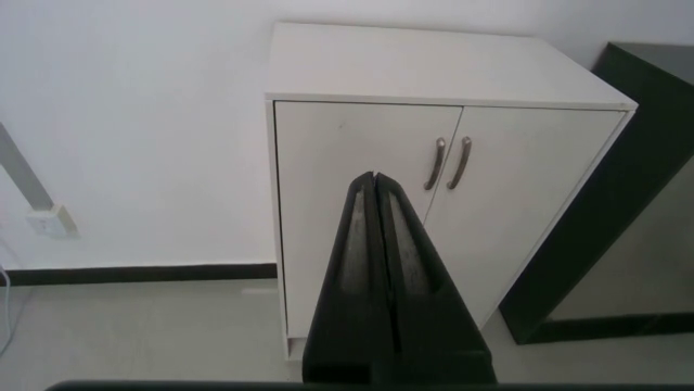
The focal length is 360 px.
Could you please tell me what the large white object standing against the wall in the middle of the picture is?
It is a white cabinet with two doors.
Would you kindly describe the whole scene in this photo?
A white two-door cabinet with curved metal handles stands against a plain white wall, on a pale, shiny floor. A dark gripper points towards it from the bottom of the view, and a large dark-framed object stands to the right. On the left, a strip of grey trunking runs down to a small white fitting on the wall, above a dark skirting board.
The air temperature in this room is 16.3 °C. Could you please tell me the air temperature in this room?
16.3 °C
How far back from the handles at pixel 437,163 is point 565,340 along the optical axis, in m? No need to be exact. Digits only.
0.52
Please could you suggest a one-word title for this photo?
Storage
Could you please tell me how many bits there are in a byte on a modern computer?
Eight bits
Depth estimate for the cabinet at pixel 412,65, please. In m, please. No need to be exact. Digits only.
0.50
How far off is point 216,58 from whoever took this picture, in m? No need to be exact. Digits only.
0.63
